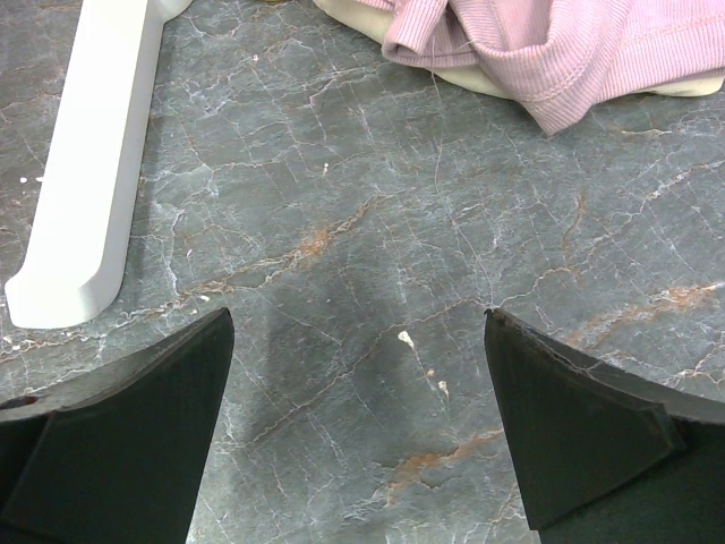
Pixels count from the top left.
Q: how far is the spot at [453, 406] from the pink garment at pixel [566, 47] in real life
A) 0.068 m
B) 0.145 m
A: B
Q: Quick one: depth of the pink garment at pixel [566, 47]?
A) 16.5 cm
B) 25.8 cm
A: A
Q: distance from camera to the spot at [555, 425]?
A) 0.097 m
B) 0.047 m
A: A
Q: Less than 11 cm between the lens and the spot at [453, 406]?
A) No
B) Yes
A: A
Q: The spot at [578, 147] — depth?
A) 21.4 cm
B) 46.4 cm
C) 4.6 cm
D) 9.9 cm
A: A
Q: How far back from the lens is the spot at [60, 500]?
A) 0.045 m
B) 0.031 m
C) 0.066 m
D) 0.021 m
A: C
